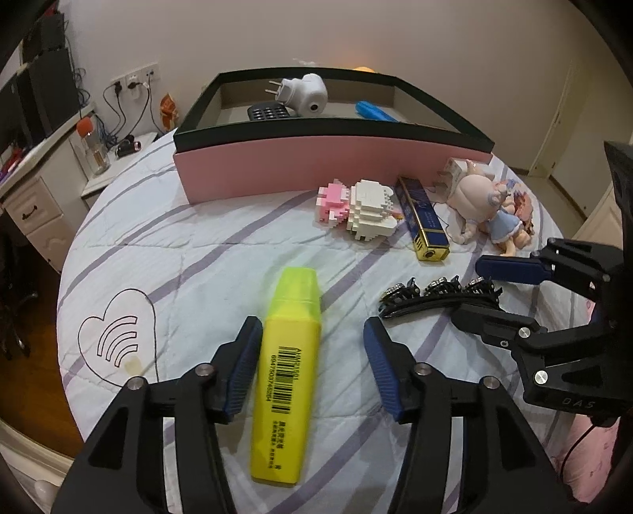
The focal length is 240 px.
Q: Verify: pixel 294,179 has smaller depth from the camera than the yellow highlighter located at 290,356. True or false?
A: False.
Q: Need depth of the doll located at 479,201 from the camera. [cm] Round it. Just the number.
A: 15
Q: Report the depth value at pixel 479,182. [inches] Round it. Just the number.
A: 6
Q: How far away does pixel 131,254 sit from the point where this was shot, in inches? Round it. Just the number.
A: 5
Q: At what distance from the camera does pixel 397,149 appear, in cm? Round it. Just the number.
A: 17
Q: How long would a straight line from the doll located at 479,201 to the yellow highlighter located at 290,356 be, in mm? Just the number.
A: 166
